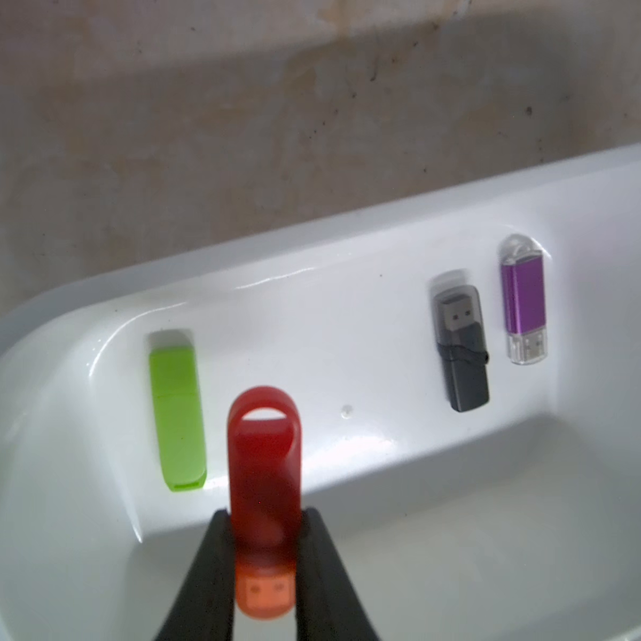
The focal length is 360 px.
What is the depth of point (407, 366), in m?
0.162
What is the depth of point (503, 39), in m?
0.144
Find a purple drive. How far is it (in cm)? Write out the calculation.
Location: (524, 257)
Opposite edges: (521, 237), (526, 364)
Apparent size = √((526 − 521)² + (364 − 237)²) = 127 px
True size ≈ 5.5 cm
Depth = focal length × true size / apparent size = 360 × 5.5 / 127 = 15.6 cm
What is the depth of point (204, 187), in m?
0.138
